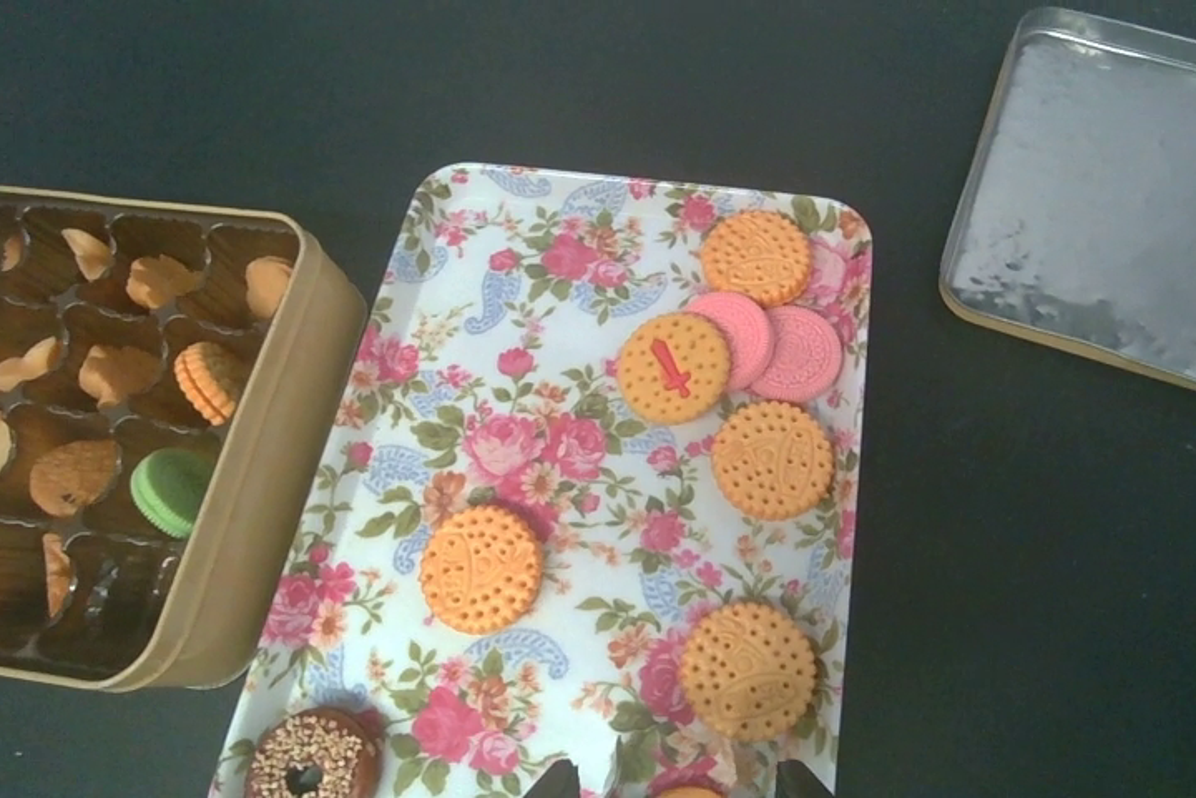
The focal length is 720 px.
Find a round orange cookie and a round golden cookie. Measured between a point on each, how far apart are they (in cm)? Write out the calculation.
Round orange cookie: at (480, 566), depth ≈ 27.3 cm
Round golden cookie: at (749, 660), depth ≈ 25.7 cm
Difference in the image plane ≈ 10.5 cm
Depth difference = 27.3 - 25.7 = 1.6 cm
Distance = √(difference in the image plane² + depth difference²) = √(10.5² + 1.6²) = 10.6 cm
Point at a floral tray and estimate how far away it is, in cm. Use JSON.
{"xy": [544, 258], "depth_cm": 33.5}
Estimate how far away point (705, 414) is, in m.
0.30
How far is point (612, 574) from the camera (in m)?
0.28
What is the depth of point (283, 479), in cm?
28.1
